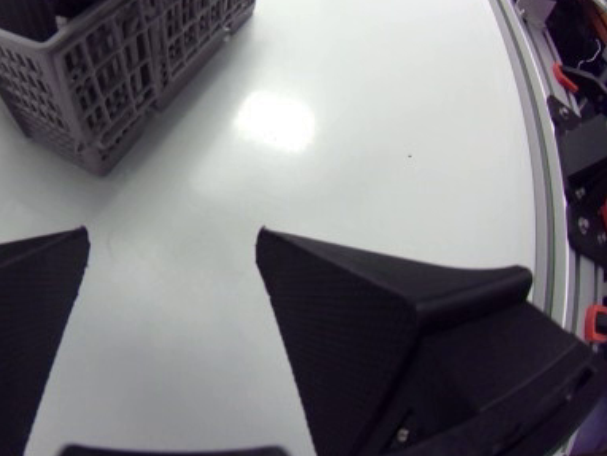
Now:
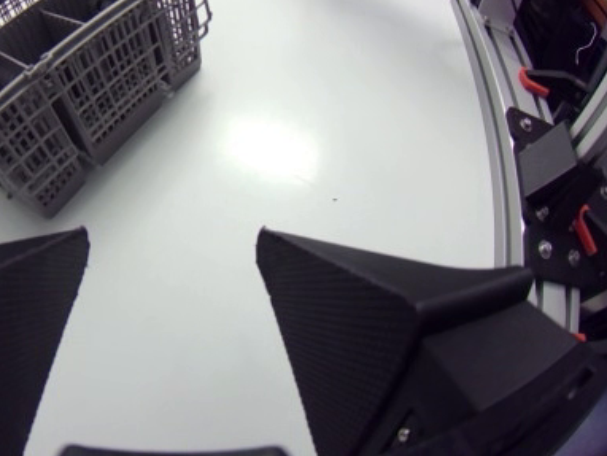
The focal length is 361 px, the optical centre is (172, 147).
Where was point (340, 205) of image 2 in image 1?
[413, 167]
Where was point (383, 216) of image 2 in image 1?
[448, 181]
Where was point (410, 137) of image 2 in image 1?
[463, 110]
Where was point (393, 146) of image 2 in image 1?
[450, 116]
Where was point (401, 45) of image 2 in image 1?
[446, 23]
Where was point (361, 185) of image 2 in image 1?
[428, 149]
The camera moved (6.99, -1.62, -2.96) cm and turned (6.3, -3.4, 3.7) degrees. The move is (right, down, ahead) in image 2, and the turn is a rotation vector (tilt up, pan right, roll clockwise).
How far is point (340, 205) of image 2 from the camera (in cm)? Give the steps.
Match in image 1: (413, 167)
Lens distortion: too large to triangulate
Estimated depth ≈ 24.1 cm
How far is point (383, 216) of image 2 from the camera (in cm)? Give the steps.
Match in image 1: (448, 181)
Lens distortion: too large to triangulate
Estimated depth ≈ 22.9 cm
